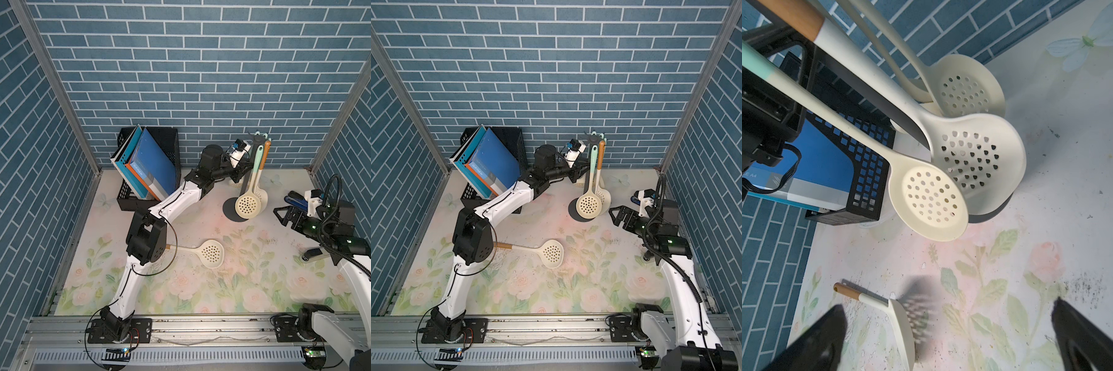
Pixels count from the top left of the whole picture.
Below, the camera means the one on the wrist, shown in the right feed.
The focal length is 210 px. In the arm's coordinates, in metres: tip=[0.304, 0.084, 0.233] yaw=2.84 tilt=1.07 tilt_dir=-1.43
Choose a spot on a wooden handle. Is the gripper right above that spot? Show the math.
Wooden handle: at (793, 16)
Where the gripper would land: (1057, 306)
Error right in the image ≈ -0.048 m
Error up in the image ≈ 0.144 m
Image right, in the arm's axes = (cos(yaw), sin(yaw)) = (cos(2.84), sin(2.84)) = (-0.955, 0.297)
Image up, in the arm's axes = (-sin(yaw), cos(yaw)) = (-0.297, -0.955)
Move = error right * image right + error up * image up = -0.048 * (-0.955, 0.297) + 0.144 * (-0.297, -0.955) = (0.003, -0.152) m
Goal = tip + move = (0.304, 0.084) + (0.003, -0.152) = (0.307, -0.068) m
Length of the move = sqrt(0.003^2 + (-0.152)^2) = 0.152 m
Lined up (within 0.02 m)? 0.152 >= 0.02, so no
